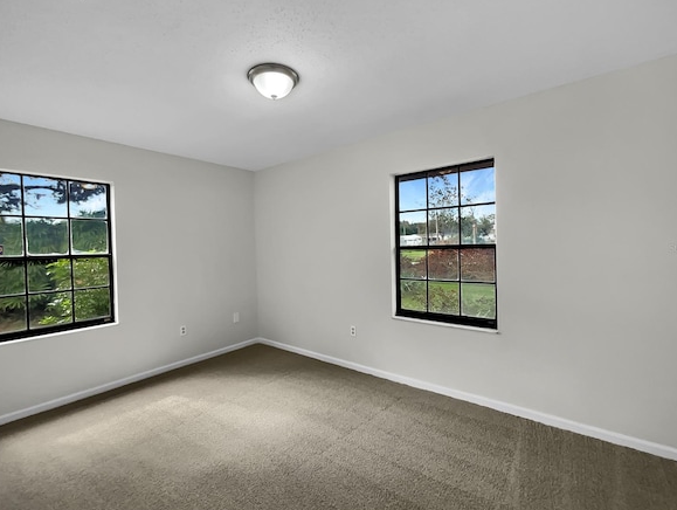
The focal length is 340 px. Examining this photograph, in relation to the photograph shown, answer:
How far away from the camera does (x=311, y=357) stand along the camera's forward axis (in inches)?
169

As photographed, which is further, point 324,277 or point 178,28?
point 324,277

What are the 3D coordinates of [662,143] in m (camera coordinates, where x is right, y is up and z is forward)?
(2.06, 0.71, 2.15)

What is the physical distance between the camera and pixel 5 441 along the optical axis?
2.58 metres

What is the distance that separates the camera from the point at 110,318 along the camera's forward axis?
11.7 ft

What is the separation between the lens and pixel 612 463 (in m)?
2.16

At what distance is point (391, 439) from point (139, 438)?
1.87 meters

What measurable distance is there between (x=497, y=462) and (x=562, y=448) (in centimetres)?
52

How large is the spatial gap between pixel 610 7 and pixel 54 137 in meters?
4.23

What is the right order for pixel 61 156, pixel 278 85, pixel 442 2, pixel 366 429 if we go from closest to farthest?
pixel 442 2 < pixel 278 85 < pixel 366 429 < pixel 61 156

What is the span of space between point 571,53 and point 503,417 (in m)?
2.63

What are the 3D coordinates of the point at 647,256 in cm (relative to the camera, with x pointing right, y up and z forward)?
(202, -1, 223)

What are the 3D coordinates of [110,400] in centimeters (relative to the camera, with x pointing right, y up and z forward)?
(-213, -135, 321)

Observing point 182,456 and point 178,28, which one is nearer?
point 178,28

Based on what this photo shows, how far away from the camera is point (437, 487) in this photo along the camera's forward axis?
2.01m

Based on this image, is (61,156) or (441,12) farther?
(61,156)

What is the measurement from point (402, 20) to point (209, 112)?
180 centimetres

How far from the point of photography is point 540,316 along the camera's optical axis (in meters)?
2.64

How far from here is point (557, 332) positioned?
2.58m

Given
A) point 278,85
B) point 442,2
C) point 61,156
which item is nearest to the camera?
point 442,2

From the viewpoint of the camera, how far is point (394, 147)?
3.42 metres

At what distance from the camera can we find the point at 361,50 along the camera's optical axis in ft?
6.52

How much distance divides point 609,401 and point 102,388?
4367mm
